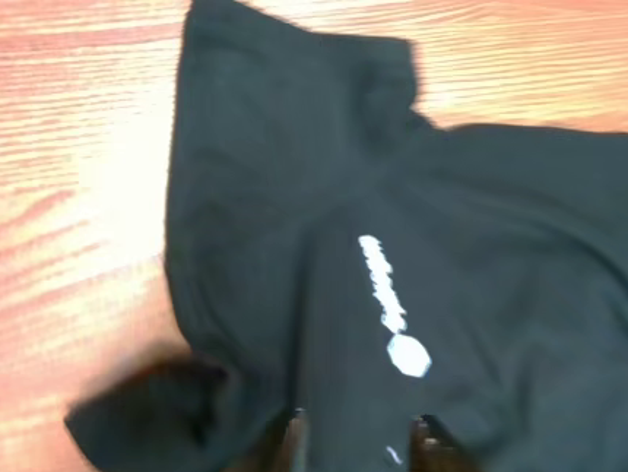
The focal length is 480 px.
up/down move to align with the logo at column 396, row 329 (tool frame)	112 mm down.
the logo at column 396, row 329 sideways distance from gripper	25 mm to the right.
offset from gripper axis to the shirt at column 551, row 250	145 mm to the right, 77 mm down.
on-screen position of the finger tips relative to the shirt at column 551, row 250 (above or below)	Below.
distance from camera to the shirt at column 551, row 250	359 mm.
